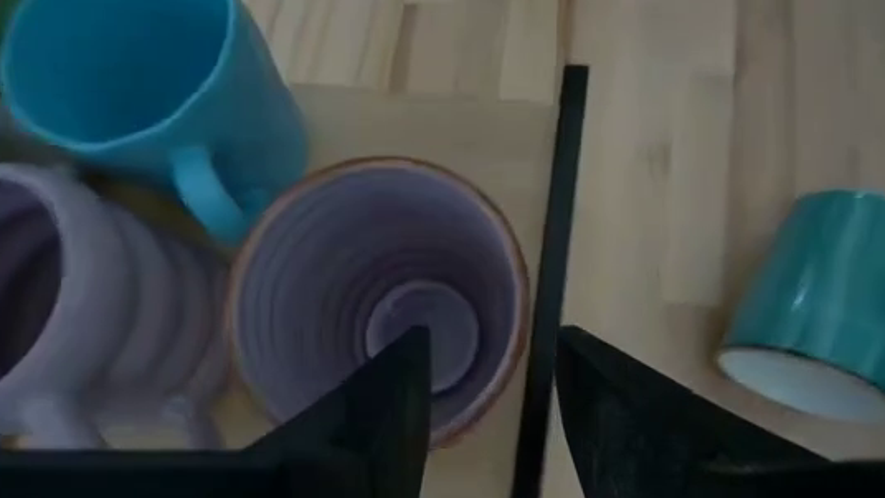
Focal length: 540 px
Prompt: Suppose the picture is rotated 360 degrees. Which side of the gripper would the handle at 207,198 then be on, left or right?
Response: left

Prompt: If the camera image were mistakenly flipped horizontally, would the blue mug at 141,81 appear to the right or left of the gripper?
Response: right

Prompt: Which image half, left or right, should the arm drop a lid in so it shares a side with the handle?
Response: left

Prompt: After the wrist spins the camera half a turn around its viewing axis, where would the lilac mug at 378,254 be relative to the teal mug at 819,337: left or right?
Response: right

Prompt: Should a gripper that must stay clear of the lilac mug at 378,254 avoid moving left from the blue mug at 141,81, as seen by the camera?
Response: no

